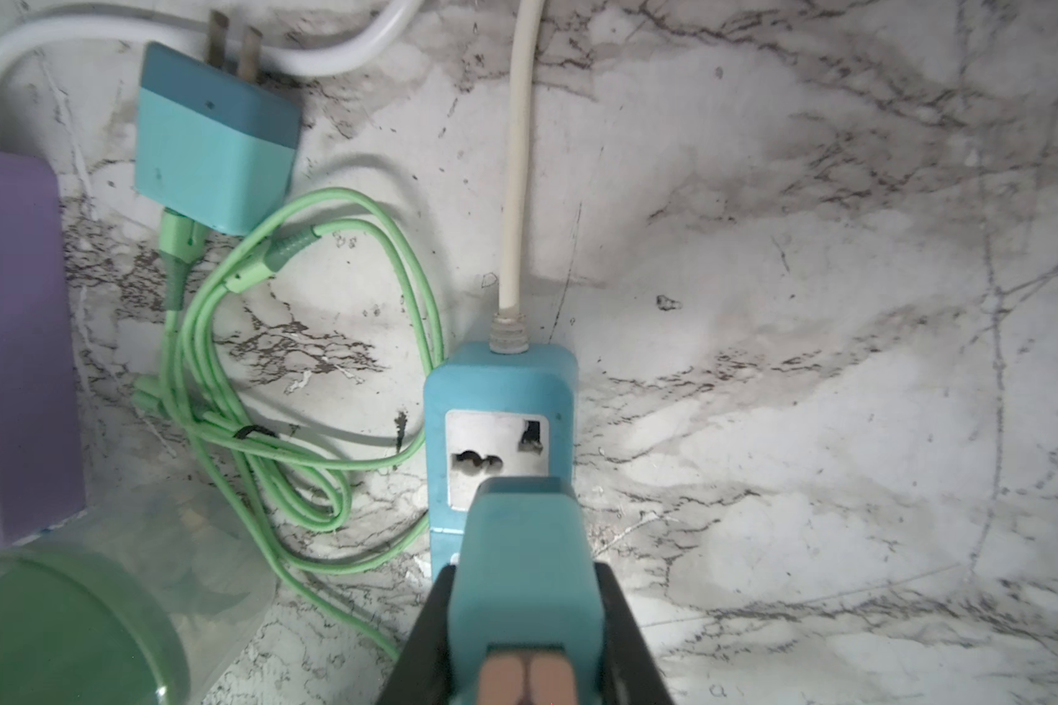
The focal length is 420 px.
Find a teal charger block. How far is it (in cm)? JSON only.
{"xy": [218, 131], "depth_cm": 13.3}
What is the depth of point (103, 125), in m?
0.167
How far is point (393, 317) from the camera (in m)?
0.164
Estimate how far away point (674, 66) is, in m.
0.132
